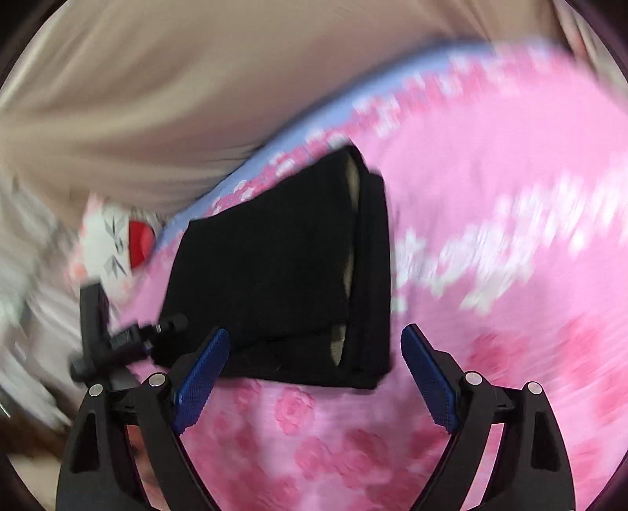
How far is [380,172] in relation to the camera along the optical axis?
0.752 ft

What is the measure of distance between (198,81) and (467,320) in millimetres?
470

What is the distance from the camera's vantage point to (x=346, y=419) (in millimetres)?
129

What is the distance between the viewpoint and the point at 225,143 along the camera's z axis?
0.449 metres

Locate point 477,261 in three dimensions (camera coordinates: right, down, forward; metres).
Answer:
(0.104, -0.003, 0.130)

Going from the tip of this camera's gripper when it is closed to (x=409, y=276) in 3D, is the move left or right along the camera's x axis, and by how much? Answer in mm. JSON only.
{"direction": "right", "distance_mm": 63}

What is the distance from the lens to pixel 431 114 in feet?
0.746

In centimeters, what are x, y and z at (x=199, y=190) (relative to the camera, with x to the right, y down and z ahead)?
(-32.0, -21.0, 60.5)

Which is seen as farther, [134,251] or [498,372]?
[134,251]

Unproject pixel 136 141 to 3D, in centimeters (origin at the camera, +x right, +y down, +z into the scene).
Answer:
(-39.4, -27.3, 37.6)

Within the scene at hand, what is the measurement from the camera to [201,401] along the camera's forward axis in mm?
78

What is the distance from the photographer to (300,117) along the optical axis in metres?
0.436

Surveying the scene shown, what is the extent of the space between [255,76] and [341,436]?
458mm

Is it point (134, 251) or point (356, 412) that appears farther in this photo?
point (134, 251)

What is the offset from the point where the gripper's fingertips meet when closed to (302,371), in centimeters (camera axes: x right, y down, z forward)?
(-0.9, 3.7, 2.8)

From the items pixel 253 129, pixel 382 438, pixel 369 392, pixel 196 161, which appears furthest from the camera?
pixel 196 161

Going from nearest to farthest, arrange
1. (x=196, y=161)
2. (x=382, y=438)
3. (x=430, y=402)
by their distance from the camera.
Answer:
(x=430, y=402)
(x=382, y=438)
(x=196, y=161)

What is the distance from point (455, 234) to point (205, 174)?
0.589m

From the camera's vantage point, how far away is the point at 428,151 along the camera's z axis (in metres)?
0.203

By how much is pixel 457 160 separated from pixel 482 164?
0.025 meters

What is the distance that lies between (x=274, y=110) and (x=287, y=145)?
7.6 cm

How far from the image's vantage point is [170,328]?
0.229 meters

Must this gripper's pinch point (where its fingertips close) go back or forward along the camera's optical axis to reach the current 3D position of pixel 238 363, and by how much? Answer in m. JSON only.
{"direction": "forward", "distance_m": 0.064}

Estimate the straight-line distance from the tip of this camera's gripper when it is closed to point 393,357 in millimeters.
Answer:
51

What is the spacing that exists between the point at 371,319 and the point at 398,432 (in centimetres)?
7.3

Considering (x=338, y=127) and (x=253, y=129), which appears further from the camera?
(x=253, y=129)

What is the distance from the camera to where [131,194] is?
57.7 cm
